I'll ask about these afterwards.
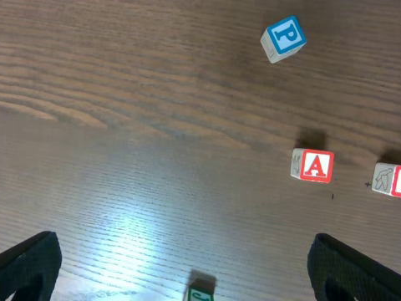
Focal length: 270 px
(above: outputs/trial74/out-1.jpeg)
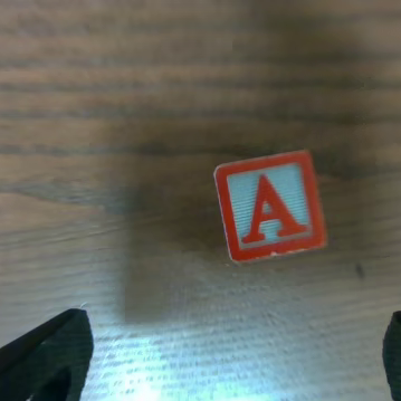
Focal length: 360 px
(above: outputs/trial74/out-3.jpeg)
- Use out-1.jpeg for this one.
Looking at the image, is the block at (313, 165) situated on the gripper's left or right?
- Going by the photo, right.
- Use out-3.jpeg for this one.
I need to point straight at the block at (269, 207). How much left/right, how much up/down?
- You'd go 1.1 cm right and 2.3 cm up.
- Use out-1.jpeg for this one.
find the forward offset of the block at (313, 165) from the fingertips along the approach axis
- 15.7 cm or so.
